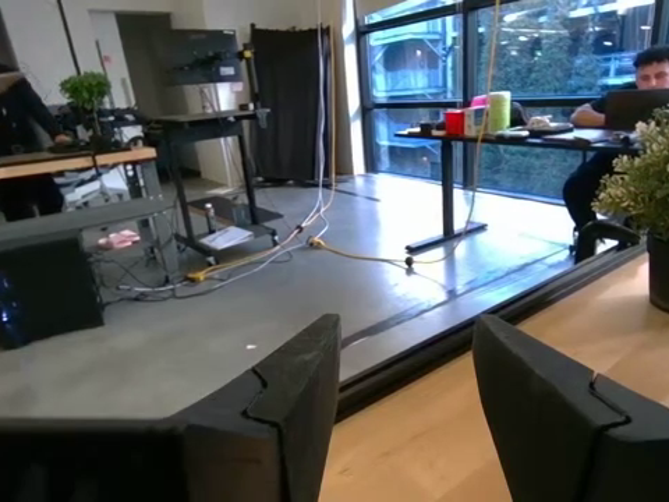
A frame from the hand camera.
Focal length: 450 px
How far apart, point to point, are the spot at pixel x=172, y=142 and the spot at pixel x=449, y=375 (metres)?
3.11

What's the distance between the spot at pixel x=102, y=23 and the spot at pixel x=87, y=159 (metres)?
2.25

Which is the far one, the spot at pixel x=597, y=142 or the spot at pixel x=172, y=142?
spot at pixel x=172, y=142

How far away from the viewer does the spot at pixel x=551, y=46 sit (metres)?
3.15

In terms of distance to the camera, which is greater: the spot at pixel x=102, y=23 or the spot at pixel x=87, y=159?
spot at pixel x=102, y=23

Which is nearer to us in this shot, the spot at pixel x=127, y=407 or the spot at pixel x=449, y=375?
spot at pixel x=449, y=375

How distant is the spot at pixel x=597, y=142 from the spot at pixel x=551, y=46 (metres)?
1.92

